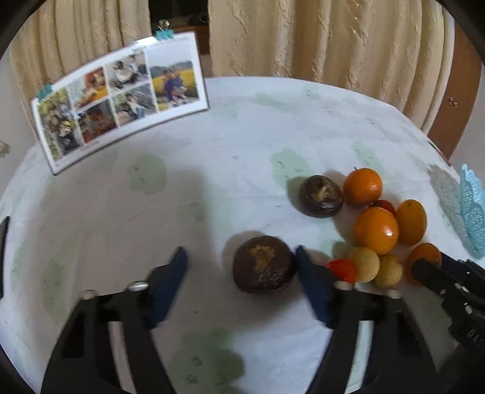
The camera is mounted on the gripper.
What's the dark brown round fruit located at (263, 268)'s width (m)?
0.037 m wide.

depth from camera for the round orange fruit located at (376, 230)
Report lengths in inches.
Somewhere near 4.3 in.

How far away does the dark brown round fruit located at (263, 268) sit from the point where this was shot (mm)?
It's roughly 100 mm from the lens.

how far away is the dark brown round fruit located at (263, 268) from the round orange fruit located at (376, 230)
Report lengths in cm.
8.9 cm or so.

